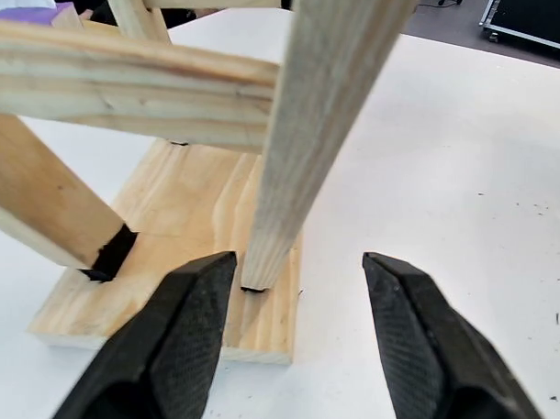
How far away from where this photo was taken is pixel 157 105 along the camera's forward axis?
6.7 centimetres

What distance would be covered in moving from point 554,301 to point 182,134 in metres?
0.253

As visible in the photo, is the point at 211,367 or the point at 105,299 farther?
the point at 105,299

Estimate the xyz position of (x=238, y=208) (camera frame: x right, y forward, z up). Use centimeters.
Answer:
(-2.8, 19.1, 0.0)

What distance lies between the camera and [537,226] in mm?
225

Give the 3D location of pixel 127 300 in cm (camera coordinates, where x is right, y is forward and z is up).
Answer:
(-7.8, 14.3, -4.7)

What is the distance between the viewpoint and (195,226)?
0.576 ft

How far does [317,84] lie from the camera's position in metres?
0.048

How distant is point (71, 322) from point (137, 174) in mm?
111

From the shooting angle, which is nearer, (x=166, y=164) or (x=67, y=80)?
(x=67, y=80)

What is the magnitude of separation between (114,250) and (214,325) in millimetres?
102

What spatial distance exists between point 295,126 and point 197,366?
6.1 centimetres

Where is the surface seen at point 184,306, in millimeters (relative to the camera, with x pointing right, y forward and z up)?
(-22, 63, -22)

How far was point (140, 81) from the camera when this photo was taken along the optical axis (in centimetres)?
6.4

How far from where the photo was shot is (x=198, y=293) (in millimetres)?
70

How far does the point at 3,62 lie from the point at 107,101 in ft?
0.069

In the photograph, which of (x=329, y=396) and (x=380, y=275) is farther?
(x=329, y=396)

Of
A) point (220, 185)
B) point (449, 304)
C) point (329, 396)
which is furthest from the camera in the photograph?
point (220, 185)

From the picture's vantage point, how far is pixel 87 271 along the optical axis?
14.3cm

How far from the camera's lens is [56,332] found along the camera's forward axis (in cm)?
13.4

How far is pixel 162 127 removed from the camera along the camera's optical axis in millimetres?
69

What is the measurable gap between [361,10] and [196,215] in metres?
0.159

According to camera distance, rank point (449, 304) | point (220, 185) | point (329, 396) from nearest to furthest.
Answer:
point (449, 304), point (329, 396), point (220, 185)
